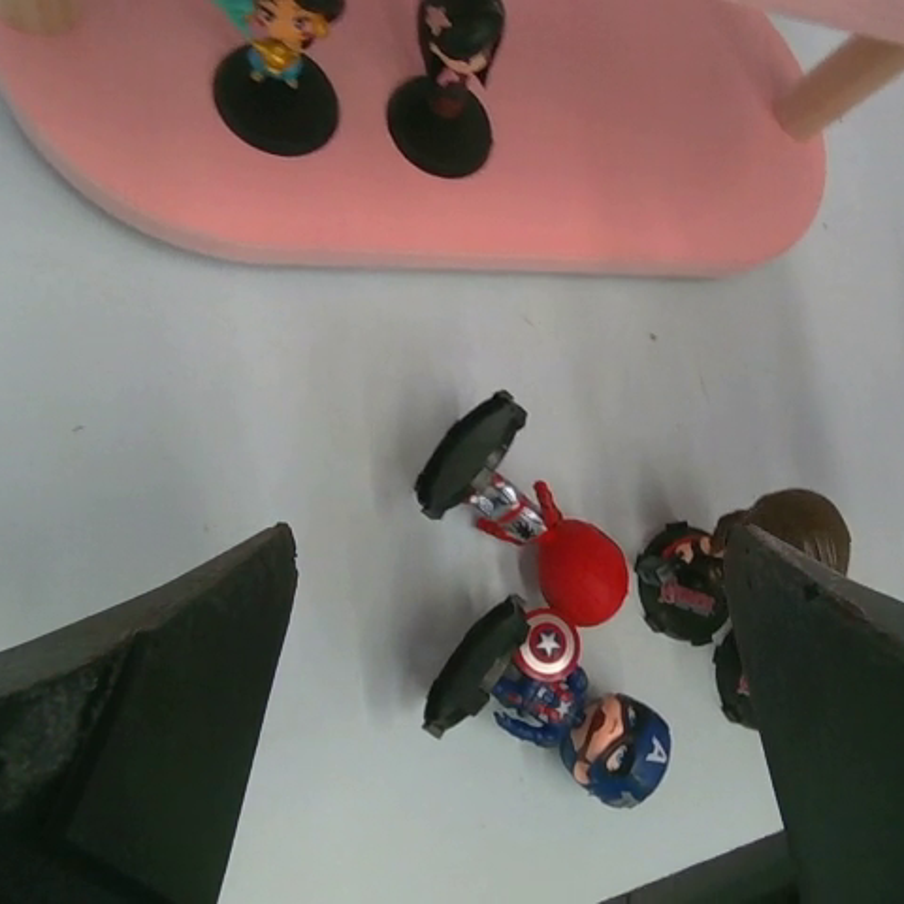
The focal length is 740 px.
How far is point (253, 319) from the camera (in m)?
0.289
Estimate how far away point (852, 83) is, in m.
0.363
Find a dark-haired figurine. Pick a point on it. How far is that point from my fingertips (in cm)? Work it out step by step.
Where the fingertips would meet: pixel (505, 545), depth ≈ 14.9 cm
Dark-haired figurine: pixel (275, 98), depth ≈ 27.6 cm
Forward = object depth − fingertip depth = 27.6 − 14.9 = 12.7 cm
Right of the fingertips ≈ -8.9 cm
Down from the fingertips ≈ -15.3 cm
Distance = √(forward² + right² + down²) = √(12.7² + (-8.9)² + (-15.3)²) = 21.8 cm
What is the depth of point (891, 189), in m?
0.480
